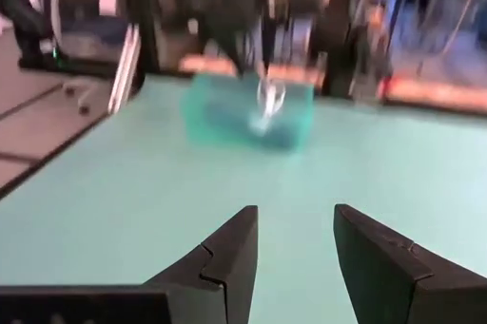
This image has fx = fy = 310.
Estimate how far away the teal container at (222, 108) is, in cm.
42.4
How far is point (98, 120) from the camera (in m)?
0.48
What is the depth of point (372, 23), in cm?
49.6
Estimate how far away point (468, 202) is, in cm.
37.3
